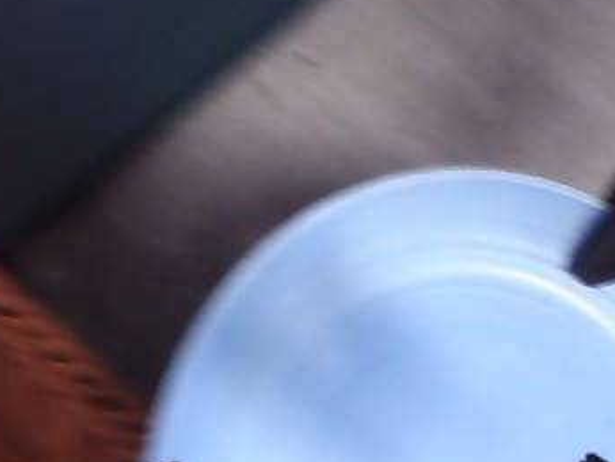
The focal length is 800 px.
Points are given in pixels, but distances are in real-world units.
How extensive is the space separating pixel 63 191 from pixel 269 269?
0.16 m

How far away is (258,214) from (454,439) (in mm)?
147

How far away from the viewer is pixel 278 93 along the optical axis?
1.214 ft

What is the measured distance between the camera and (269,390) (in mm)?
224

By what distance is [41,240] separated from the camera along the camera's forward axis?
341 millimetres

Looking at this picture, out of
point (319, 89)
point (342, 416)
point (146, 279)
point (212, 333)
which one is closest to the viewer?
point (212, 333)

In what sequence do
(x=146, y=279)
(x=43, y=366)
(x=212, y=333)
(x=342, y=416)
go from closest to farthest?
(x=212, y=333), (x=342, y=416), (x=43, y=366), (x=146, y=279)

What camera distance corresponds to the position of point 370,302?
0.24 meters

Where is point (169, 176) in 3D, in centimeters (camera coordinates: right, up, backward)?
(-5.8, 2.3, -35.4)

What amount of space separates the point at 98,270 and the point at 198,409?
14.5 cm

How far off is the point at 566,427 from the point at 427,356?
0.165 ft

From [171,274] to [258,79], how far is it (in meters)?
0.10

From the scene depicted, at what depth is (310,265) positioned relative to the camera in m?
0.22

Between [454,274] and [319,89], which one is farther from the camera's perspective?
[319,89]

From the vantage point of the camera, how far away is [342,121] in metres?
0.37

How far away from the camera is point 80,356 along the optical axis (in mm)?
267

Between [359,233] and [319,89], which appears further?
[319,89]

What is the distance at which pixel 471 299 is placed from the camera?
249mm

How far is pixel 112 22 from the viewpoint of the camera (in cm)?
37.5

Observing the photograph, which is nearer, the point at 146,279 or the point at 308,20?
the point at 146,279

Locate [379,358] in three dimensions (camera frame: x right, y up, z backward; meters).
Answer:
(0.022, -0.039, -0.243)

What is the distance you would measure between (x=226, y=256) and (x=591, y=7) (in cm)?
22.4

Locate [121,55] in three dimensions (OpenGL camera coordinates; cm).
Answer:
(-8.0, 7.6, -36.9)
